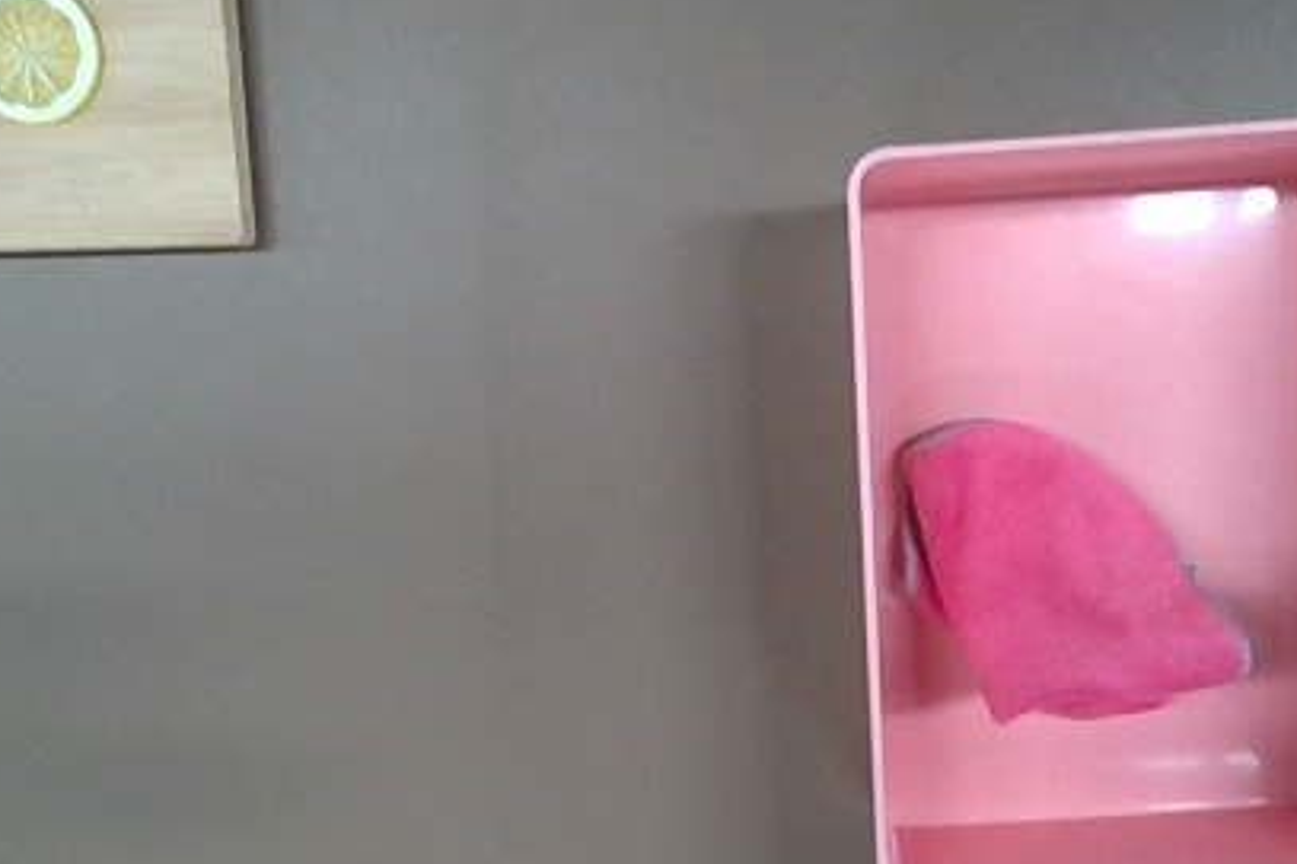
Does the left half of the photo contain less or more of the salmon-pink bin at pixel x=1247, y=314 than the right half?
less
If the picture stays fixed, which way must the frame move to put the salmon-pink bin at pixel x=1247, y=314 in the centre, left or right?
right
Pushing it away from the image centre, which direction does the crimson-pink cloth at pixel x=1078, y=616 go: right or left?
right
